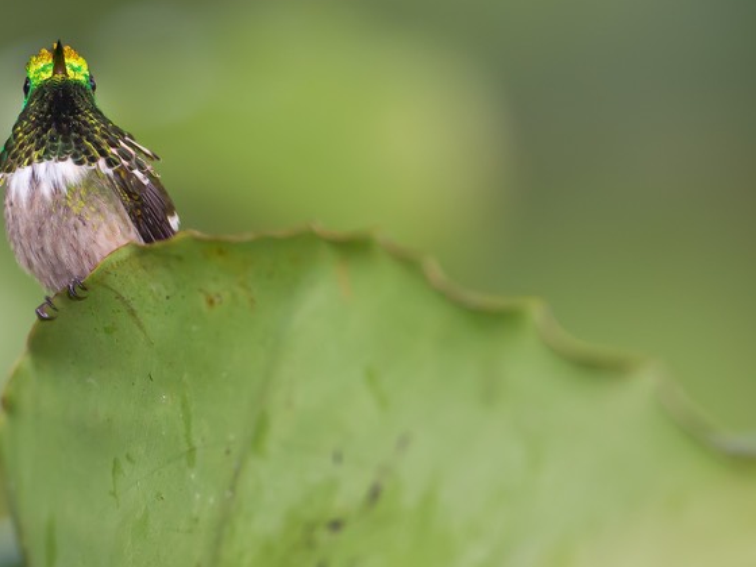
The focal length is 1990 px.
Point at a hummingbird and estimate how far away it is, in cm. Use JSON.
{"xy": [73, 180], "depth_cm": 34.6}
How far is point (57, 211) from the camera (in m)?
0.338
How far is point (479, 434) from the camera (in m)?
0.285
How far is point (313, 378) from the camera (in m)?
0.290
